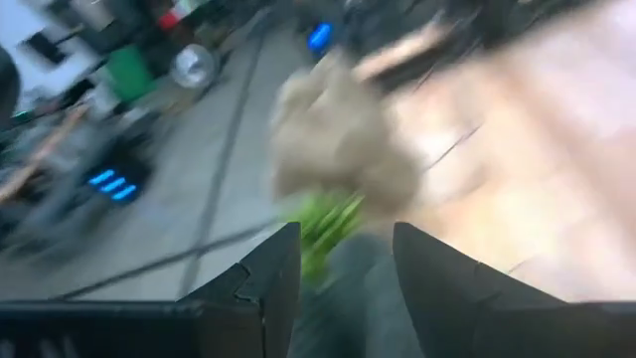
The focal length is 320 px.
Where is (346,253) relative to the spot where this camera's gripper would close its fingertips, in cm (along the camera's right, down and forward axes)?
(0.9, 3.2, 12.3)

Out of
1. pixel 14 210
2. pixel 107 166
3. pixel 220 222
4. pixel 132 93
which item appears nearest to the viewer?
pixel 220 222

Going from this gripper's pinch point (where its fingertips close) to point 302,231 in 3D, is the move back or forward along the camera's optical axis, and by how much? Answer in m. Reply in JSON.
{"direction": "forward", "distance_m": 0.240}

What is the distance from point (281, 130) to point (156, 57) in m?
5.147

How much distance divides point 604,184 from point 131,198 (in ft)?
12.381

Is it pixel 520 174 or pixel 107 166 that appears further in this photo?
pixel 107 166

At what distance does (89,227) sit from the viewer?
10.939ft

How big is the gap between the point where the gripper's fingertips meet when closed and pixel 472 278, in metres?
0.048

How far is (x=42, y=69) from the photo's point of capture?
140.11 inches

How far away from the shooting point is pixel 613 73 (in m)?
0.441

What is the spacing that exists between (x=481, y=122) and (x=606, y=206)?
208 mm

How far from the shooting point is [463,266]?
73mm

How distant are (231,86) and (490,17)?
12.714 ft

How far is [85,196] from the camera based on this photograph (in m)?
3.366

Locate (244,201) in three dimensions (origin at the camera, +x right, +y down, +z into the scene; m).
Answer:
(-0.541, 0.138, 2.316)

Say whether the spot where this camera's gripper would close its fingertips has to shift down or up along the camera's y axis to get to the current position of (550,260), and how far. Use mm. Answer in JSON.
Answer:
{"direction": "down", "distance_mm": 64}

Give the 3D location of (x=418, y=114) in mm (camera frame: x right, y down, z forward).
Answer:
(182, -124, 593)

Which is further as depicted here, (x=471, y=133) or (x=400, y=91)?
(x=400, y=91)

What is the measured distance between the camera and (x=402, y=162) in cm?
46.6

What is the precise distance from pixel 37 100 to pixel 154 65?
167.6 cm

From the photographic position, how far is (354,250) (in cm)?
22.7

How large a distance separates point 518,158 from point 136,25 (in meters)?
5.251

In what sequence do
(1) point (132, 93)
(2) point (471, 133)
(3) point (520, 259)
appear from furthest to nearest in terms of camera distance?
(1) point (132, 93) → (2) point (471, 133) → (3) point (520, 259)

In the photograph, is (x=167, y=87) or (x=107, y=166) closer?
(x=107, y=166)

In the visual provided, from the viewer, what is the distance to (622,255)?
31.1cm

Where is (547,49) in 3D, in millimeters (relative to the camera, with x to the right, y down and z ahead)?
(379, -222, 532)

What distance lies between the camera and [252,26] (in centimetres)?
500.4
